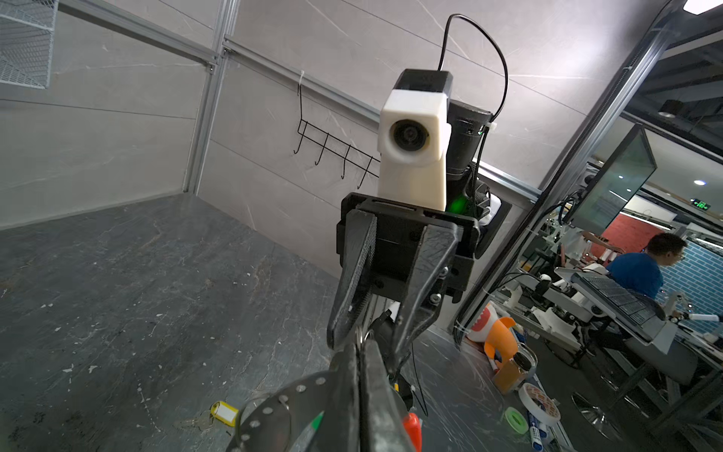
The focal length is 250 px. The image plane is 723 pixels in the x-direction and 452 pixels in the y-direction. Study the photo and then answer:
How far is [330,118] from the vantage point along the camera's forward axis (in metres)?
0.77

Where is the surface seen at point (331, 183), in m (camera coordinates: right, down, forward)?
(-0.094, -0.093, 0.814)

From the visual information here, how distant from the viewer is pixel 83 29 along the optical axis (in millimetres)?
488

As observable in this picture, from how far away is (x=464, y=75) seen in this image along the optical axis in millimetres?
662

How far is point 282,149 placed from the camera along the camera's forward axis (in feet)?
2.70

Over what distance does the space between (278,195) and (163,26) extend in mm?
488

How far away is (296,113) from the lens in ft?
2.58

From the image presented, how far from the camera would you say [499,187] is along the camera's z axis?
2.283 ft

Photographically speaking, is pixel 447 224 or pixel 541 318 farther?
pixel 541 318

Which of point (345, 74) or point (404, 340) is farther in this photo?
point (345, 74)

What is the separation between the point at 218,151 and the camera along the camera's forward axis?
0.88 m

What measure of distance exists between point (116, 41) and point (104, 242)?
16.05 inches

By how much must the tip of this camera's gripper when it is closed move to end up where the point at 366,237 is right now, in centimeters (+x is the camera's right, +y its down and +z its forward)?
(0.4, -3.7, 7.0)

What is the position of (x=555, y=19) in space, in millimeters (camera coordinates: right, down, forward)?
(458, -427, 594)

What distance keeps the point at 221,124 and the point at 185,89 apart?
0.13m

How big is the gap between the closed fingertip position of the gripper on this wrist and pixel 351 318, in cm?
5.4

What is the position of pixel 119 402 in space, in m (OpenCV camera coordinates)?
(-0.333, 0.242, 0.348)

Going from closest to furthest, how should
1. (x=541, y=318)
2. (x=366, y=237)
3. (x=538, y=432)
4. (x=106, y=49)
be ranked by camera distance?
1. (x=366, y=237)
2. (x=106, y=49)
3. (x=538, y=432)
4. (x=541, y=318)

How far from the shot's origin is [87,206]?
62.1 cm

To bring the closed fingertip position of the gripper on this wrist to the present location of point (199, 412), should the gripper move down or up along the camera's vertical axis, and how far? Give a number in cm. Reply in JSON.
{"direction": "down", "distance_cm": 22.6}

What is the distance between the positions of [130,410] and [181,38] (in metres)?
0.75

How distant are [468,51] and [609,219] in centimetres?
55.4

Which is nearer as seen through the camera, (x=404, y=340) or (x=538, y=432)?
(x=404, y=340)

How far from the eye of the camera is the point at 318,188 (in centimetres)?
82.9

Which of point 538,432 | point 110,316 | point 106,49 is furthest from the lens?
point 538,432

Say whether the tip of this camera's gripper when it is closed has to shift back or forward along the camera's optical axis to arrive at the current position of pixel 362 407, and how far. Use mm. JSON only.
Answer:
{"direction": "back", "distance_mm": 28}

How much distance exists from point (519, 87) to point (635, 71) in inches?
8.66
